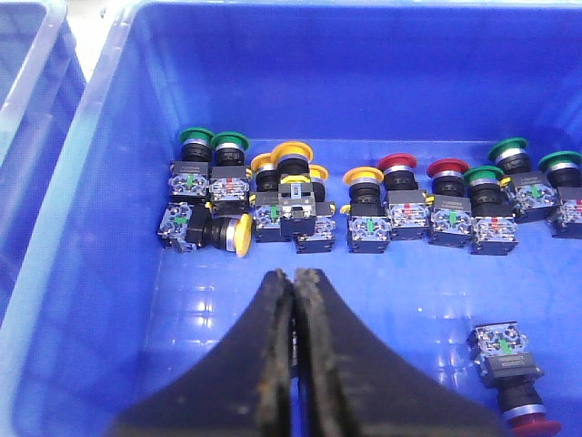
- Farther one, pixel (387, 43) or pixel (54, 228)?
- Probably pixel (387, 43).
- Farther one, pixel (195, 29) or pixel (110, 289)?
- Probably pixel (195, 29).
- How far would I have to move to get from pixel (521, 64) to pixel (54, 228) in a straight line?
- Just about 38.3 centimeters.
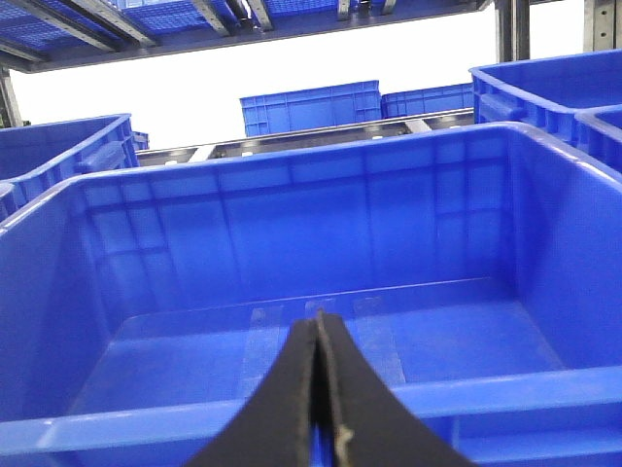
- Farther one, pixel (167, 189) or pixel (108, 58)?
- Probably pixel (108, 58).
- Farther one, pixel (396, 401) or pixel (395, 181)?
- Probably pixel (395, 181).
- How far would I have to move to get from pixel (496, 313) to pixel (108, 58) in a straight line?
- Just about 207.7 centimeters.
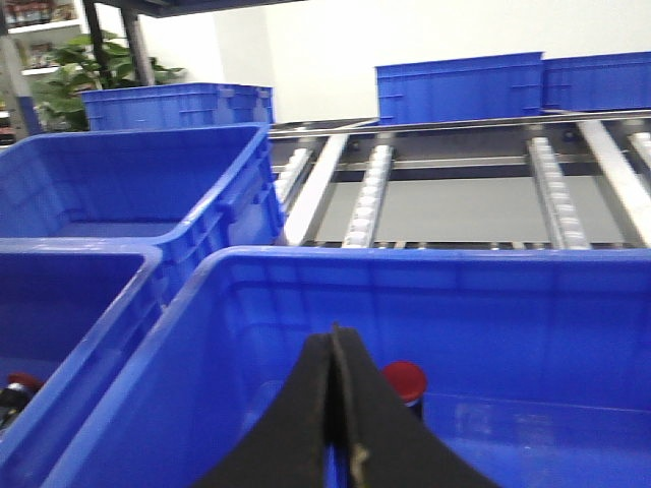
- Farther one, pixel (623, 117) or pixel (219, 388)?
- Probably pixel (623, 117).
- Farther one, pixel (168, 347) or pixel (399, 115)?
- Probably pixel (399, 115).
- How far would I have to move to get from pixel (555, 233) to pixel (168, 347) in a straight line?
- Just about 56.1 centimeters.
